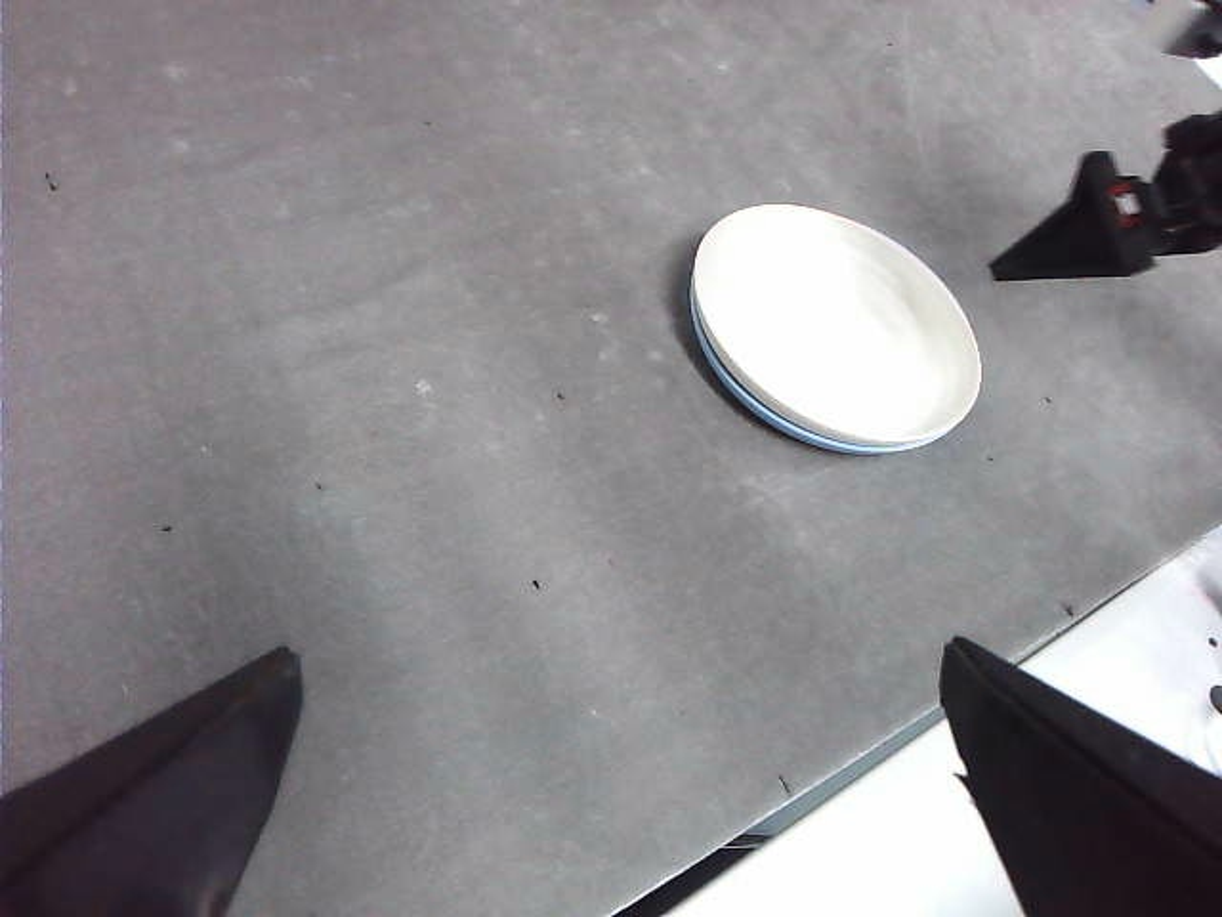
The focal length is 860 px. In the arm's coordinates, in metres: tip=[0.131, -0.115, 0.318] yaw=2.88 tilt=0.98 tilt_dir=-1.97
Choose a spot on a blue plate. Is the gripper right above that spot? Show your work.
Blue plate: at (802, 436)
Going straight down, the gripper lands: below the picture
Gap right in the picture ≈ 0.166 m
Gap up in the picture ≈ 0.262 m
Picture right, in the arm's axes = (cos(yaw), sin(yaw)) = (cos(2.88), sin(2.88)) = (-0.966, 0.259)
Picture up, in the arm's axes = (-sin(yaw), cos(yaw)) = (-0.259, -0.966)
Move = gap right * picture right + gap up * picture up = 0.166 * (-0.966, 0.259) + 0.262 * (-0.259, -0.966) = (-0.228, -0.210) m
Goal = tip + move = (0.131, -0.115) + (-0.228, -0.210) = (-0.097, -0.325) m
Distance to move = sqrt((-0.228)^2 + (-0.210)^2) = 0.310 m
Lined up (within 0.02 m)? 0.310 >= 0.02, so no
